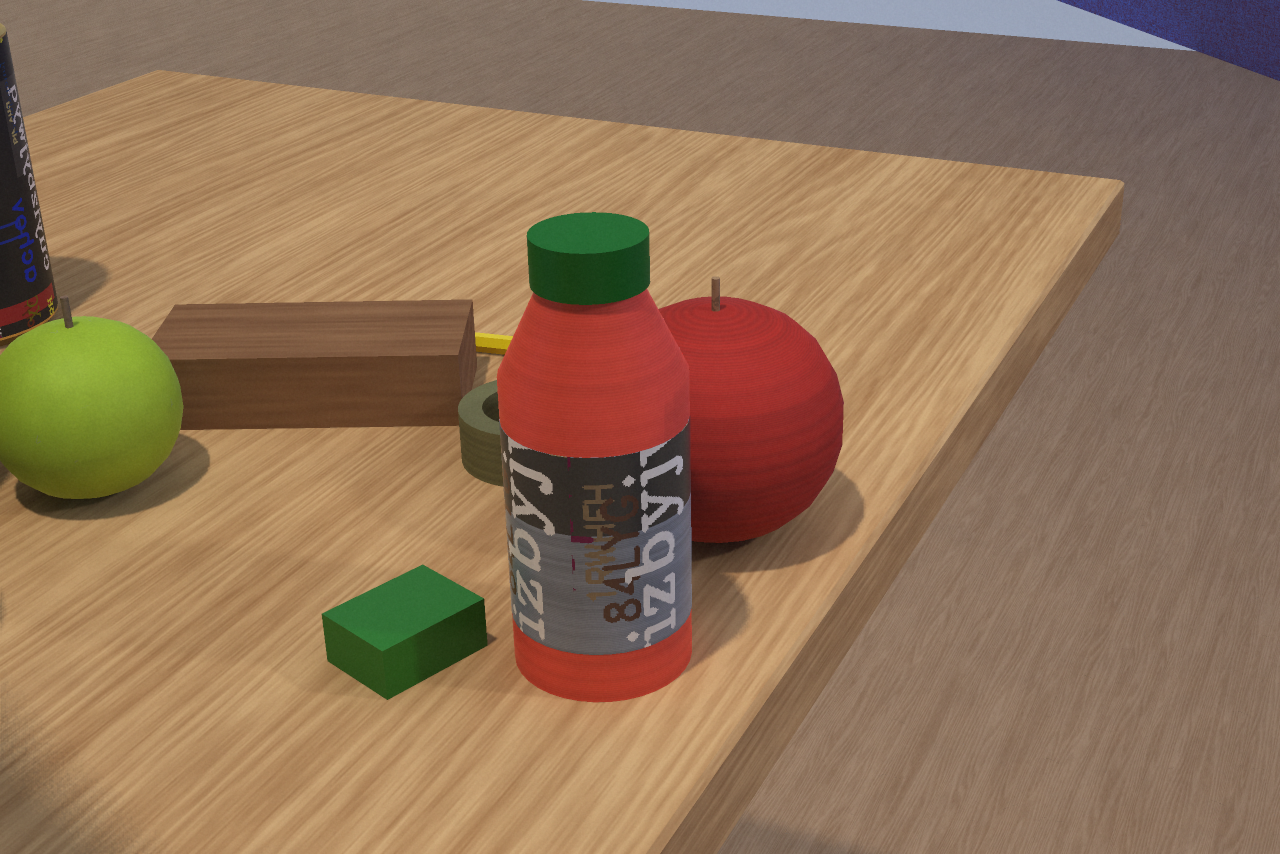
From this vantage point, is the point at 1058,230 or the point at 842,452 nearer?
the point at 842,452

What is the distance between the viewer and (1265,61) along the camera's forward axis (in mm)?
4310

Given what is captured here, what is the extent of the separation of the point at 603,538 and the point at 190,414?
230 mm

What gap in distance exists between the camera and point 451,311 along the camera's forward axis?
61.3 cm

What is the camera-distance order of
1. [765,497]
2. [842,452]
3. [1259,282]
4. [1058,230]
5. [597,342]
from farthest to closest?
[1259,282]
[1058,230]
[842,452]
[765,497]
[597,342]

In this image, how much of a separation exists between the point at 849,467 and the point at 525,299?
0.640ft

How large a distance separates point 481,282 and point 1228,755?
53.75 inches

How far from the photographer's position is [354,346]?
1.923 ft

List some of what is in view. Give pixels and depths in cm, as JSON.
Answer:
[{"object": "bottle", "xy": [596, 468], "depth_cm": 40.9}]

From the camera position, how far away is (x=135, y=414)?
0.523 metres

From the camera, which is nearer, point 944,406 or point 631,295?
point 631,295

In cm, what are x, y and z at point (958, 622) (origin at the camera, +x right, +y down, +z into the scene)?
(39.2, 24.1, 205.1)

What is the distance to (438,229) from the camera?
77.7cm

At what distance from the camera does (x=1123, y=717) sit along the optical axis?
187.1 cm

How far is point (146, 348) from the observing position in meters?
0.535

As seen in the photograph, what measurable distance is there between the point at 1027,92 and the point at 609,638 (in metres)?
4.024

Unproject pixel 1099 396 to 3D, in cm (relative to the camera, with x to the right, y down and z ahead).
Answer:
(72.2, -4.8, 261.9)

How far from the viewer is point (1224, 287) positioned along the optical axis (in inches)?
118.78
